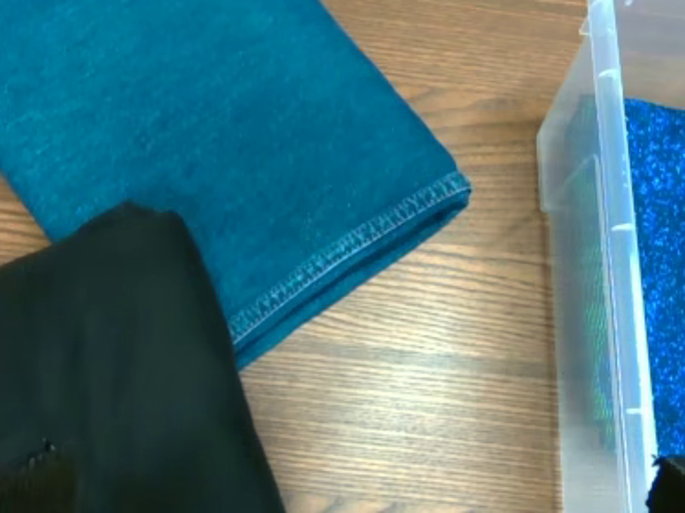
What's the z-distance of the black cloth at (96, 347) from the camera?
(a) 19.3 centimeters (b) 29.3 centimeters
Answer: (b)
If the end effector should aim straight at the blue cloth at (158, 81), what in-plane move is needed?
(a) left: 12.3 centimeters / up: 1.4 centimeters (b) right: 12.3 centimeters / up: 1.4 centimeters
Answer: (a)
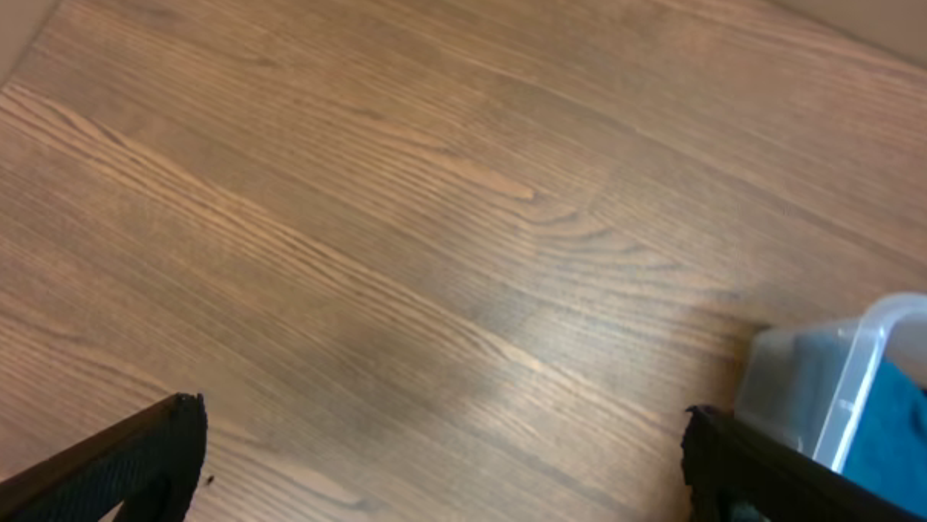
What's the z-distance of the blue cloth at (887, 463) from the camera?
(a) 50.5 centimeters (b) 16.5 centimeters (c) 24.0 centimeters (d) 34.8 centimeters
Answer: (d)
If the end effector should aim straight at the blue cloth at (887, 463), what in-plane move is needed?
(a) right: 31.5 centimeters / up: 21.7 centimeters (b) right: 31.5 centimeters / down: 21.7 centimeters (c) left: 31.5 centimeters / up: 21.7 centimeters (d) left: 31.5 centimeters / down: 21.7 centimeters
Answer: (b)
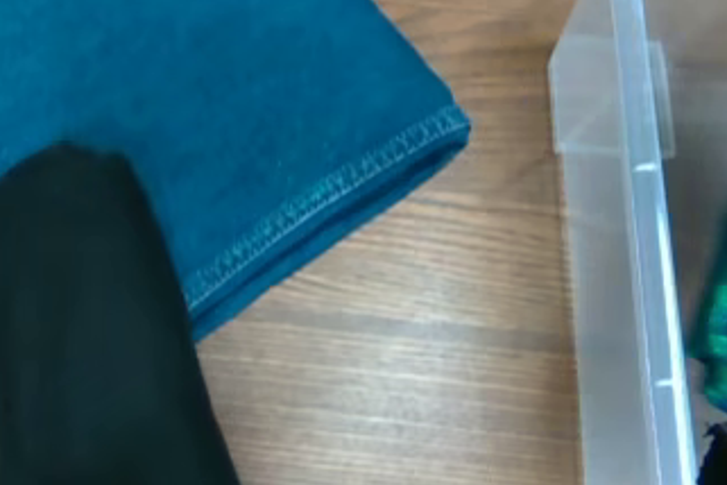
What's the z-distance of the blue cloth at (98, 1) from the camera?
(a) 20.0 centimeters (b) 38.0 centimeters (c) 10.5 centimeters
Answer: (b)
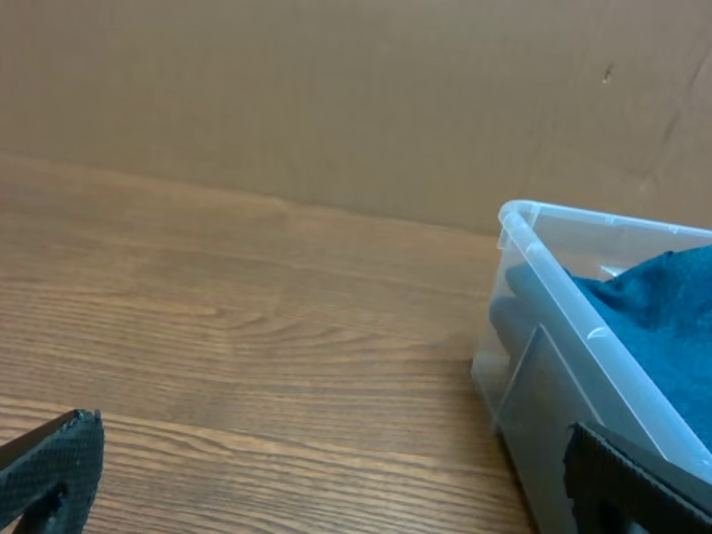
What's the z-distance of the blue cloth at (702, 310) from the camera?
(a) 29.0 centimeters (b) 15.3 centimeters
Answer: (a)
